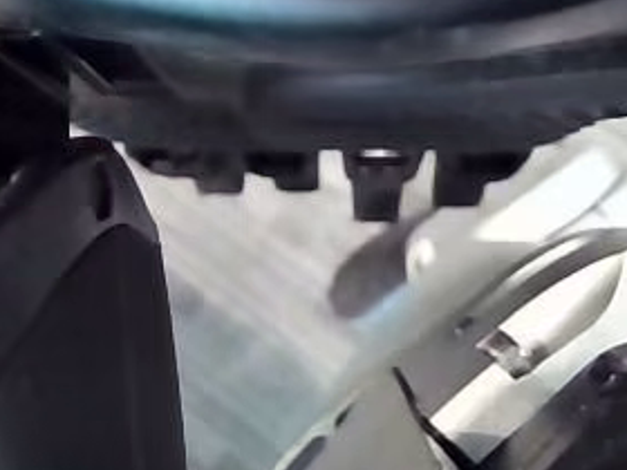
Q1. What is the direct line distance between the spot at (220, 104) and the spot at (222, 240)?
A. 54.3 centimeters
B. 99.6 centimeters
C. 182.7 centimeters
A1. A.

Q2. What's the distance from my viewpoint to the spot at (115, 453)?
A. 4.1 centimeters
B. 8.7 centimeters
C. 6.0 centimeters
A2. C.

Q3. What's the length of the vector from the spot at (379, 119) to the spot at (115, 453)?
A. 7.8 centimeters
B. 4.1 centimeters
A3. B.

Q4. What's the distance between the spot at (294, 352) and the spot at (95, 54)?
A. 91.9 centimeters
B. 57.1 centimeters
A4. B.

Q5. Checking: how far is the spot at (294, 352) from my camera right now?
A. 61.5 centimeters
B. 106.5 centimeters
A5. A.

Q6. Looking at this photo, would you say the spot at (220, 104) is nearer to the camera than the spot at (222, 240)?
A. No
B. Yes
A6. B.

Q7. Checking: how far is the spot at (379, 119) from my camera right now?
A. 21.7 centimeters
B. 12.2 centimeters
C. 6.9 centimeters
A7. C.

